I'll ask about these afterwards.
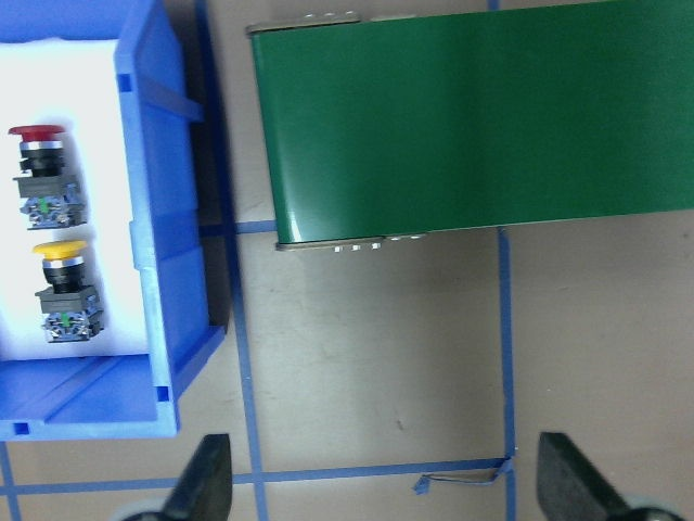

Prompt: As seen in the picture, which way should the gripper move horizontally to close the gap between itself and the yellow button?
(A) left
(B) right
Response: A

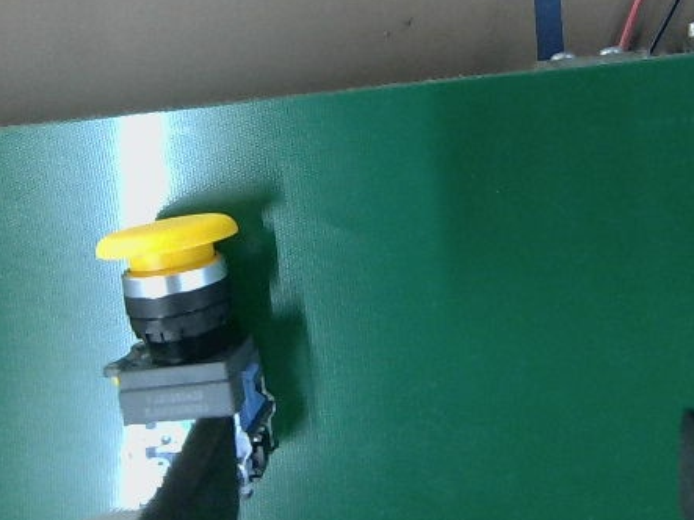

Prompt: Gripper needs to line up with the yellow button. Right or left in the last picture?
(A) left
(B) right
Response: A

